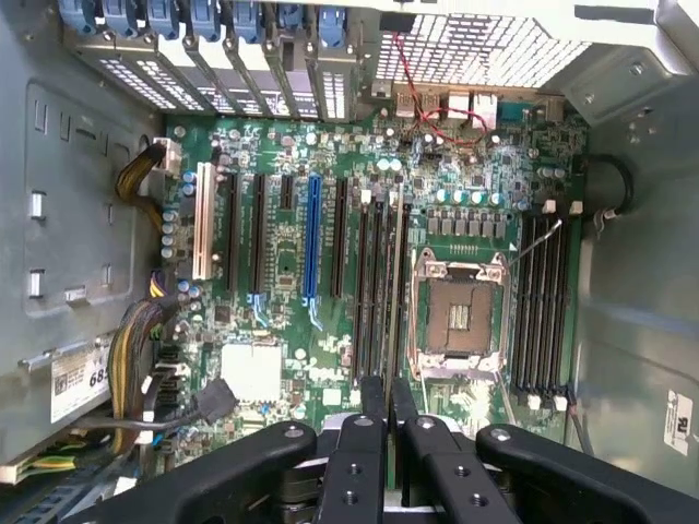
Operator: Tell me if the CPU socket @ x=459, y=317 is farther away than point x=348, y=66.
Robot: Yes
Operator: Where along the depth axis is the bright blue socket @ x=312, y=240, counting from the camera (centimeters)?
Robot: 32
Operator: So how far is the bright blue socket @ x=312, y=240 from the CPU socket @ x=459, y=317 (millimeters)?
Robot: 126
